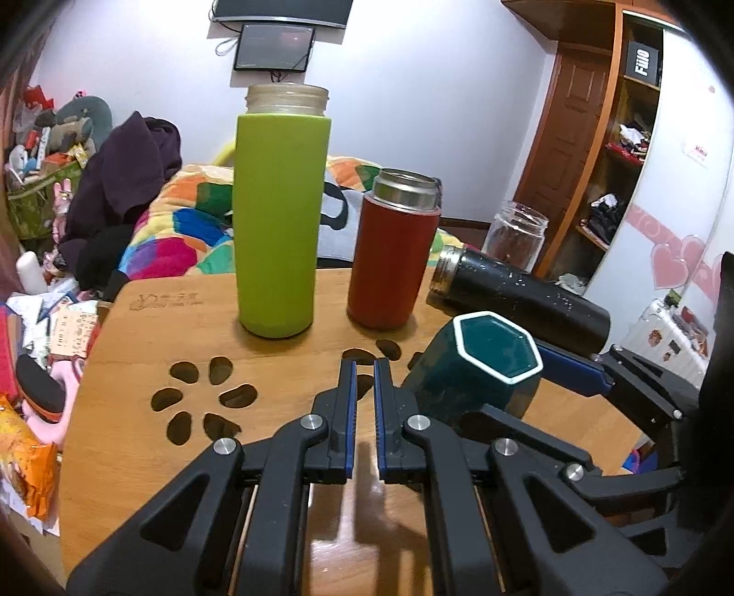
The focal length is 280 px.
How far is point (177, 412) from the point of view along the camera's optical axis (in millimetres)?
142

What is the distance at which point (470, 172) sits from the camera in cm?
201.8

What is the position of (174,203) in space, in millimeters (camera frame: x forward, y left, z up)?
(544, 473, 226)

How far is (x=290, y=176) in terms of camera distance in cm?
15.4

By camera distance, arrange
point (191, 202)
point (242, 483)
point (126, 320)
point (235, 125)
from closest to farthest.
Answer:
point (242, 483) < point (126, 320) < point (191, 202) < point (235, 125)

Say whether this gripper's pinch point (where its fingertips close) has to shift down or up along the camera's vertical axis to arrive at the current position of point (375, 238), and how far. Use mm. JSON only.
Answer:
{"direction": "up", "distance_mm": 77}

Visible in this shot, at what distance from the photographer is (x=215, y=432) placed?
0.141 m

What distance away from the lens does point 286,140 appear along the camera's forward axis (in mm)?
138

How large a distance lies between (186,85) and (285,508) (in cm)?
182.2

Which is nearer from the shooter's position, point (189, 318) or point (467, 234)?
point (189, 318)

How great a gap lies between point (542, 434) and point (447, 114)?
2106mm

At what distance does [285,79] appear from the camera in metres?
1.192

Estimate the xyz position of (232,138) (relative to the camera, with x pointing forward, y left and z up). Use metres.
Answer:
(1.314, 0.785, 0.918)

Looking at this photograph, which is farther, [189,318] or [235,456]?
[189,318]

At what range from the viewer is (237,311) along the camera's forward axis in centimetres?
23.4

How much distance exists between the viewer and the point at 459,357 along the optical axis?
104 millimetres

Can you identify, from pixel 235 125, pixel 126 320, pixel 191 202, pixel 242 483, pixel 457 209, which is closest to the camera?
pixel 242 483

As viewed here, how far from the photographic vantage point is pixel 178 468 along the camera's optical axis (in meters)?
0.112

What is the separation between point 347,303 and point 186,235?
0.459 meters

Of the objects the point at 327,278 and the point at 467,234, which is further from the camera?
the point at 467,234

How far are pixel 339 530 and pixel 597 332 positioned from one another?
293mm

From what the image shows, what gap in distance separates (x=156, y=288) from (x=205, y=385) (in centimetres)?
14.7

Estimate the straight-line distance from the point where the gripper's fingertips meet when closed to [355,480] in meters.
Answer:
0.069

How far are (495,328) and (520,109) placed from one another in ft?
8.451

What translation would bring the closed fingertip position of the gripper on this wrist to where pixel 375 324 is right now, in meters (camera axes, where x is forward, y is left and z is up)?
(0.112, -0.007, 0.011)

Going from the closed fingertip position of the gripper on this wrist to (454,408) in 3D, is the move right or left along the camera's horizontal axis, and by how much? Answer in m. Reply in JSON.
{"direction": "right", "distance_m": 0.036}

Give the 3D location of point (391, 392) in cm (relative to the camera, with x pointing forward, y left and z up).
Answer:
(9.7, -0.8, -3.4)
